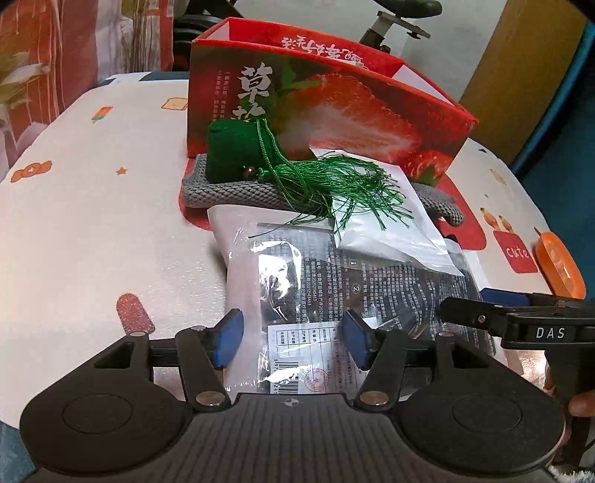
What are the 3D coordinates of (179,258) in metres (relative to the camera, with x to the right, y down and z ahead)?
(-0.084, 0.007, 0.195)

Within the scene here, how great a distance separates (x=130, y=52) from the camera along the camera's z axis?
0.41 metres

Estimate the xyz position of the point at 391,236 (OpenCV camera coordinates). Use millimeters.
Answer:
(68, -9, 184)

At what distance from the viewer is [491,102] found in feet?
1.85

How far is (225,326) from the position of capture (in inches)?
4.35

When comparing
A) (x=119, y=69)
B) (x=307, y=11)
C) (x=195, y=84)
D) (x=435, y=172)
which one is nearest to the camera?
(x=195, y=84)

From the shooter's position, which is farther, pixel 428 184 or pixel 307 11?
pixel 307 11

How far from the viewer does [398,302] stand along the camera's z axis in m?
0.16

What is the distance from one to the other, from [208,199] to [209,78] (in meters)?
0.11

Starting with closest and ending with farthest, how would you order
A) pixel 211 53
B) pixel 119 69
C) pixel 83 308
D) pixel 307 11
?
pixel 83 308, pixel 211 53, pixel 119 69, pixel 307 11

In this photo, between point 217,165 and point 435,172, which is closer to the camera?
point 217,165

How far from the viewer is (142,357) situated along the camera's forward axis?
0.07 m

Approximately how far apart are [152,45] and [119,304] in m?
0.67

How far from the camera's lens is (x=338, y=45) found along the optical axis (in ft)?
1.13

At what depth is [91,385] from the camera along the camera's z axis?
0.170 feet

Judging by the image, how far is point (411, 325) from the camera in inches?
5.98

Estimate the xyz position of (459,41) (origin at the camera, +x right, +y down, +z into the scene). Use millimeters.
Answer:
(548, -683, 587)

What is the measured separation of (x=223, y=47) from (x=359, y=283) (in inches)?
8.18

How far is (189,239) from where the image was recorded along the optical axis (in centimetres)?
20.8

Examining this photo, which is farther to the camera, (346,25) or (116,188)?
(346,25)

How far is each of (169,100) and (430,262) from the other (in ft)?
1.30

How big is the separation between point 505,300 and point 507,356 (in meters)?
0.07

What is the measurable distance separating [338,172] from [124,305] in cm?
19.4
